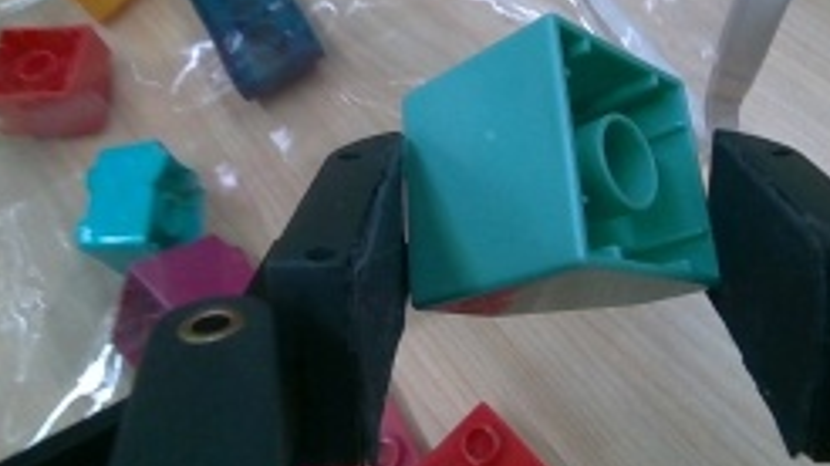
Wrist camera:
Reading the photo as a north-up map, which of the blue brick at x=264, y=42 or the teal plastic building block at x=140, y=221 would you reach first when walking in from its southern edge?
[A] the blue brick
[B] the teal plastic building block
B
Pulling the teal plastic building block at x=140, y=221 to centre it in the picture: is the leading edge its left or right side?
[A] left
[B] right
B
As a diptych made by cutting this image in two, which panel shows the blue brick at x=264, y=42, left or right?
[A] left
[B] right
A
